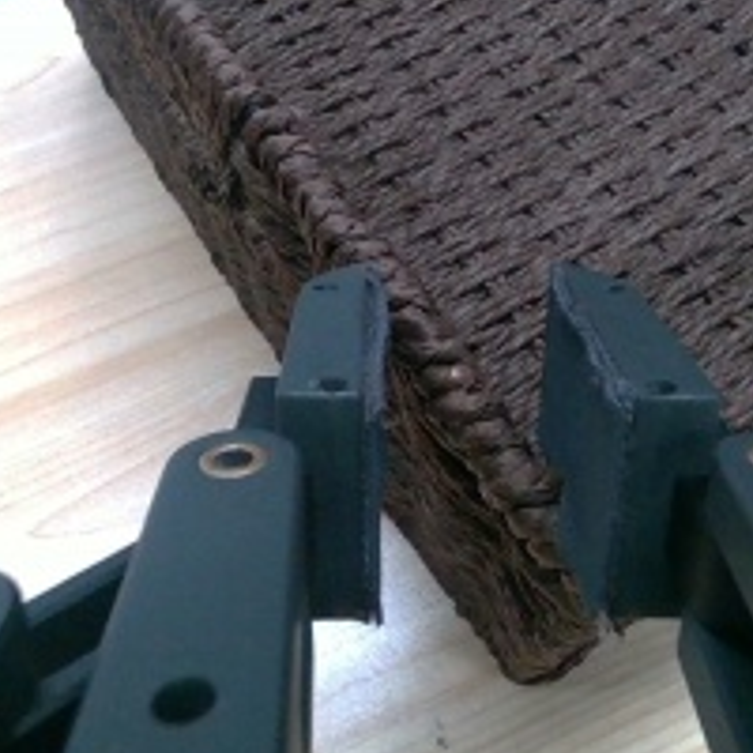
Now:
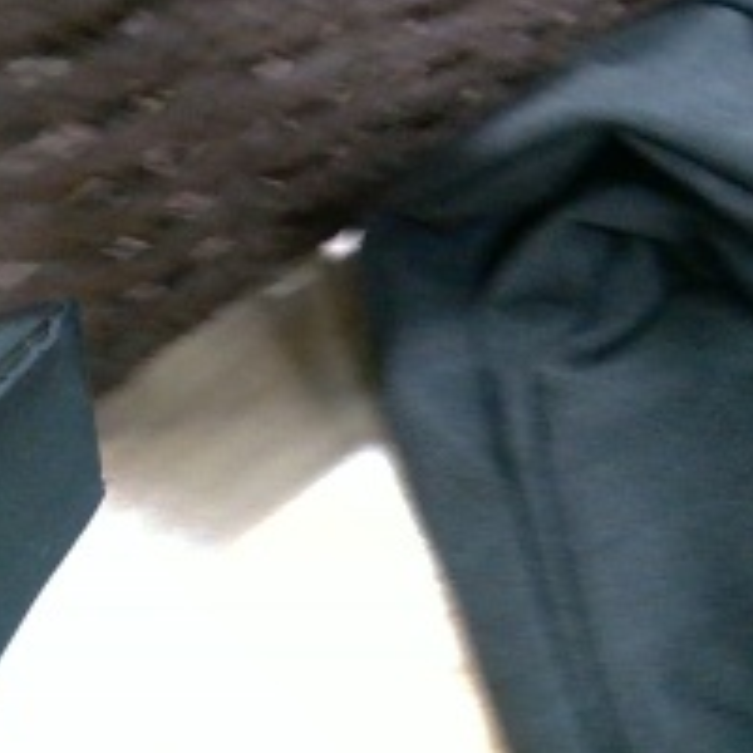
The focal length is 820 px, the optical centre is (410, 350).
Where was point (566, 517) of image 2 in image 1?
out of view
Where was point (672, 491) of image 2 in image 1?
out of view
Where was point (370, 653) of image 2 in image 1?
out of view
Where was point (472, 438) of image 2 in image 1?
out of view
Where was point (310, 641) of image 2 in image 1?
out of view
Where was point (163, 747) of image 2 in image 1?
out of view
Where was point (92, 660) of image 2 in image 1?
out of view
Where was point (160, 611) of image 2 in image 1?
out of view
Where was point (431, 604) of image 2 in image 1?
out of view
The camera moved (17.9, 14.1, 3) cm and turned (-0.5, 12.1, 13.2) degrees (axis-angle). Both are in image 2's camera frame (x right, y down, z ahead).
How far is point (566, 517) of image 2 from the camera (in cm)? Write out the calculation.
In image 1: out of view, so can't triangulate
Depth by eye ≈ 12.9 cm
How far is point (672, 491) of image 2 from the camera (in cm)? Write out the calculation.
In image 1: out of view, so can't triangulate
Depth by eye ≈ 13.3 cm
